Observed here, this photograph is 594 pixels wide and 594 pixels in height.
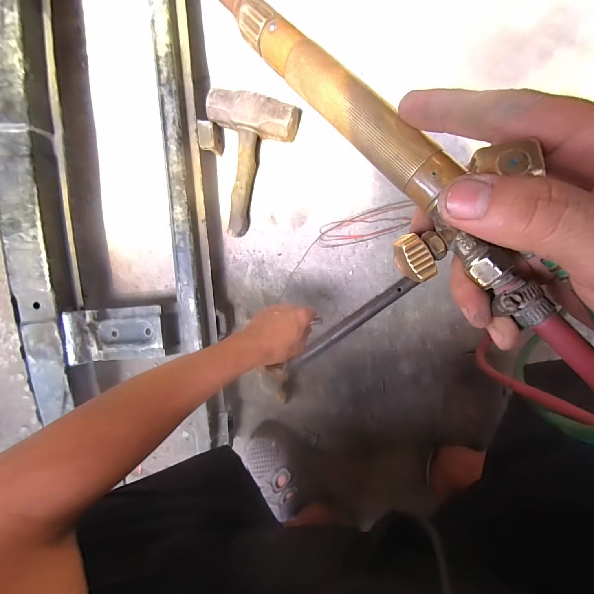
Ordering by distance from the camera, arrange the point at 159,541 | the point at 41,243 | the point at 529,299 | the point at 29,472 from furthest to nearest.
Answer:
the point at 41,243
the point at 159,541
the point at 29,472
the point at 529,299

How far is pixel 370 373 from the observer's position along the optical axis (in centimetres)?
58.3

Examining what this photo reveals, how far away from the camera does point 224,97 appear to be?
1.763 feet

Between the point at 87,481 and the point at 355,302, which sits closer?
the point at 87,481

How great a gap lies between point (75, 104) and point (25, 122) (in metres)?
0.14

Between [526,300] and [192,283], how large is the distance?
0.49m

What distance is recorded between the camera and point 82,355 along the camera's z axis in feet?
1.77

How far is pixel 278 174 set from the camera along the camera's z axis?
0.58 m

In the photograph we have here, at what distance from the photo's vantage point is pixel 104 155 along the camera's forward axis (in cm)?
62.6

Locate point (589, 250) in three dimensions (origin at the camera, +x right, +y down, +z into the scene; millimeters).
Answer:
(91, -15, 94)

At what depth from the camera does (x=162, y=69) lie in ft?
1.69

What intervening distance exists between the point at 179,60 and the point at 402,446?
825 millimetres

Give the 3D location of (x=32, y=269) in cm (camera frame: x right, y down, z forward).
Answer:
(-45.4, -4.7, 51.7)

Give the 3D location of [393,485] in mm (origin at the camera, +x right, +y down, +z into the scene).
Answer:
(182, 356, 569)

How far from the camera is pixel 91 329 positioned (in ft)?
1.80

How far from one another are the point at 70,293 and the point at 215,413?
13.66 inches

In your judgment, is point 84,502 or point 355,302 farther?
point 355,302

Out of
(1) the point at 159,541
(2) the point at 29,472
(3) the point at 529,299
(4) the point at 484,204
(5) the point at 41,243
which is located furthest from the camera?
(5) the point at 41,243

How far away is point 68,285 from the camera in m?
0.55

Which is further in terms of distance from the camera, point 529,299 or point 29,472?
point 29,472

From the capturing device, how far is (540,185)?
9.7 centimetres

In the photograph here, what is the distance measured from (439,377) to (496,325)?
47.3cm

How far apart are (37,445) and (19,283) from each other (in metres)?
0.44
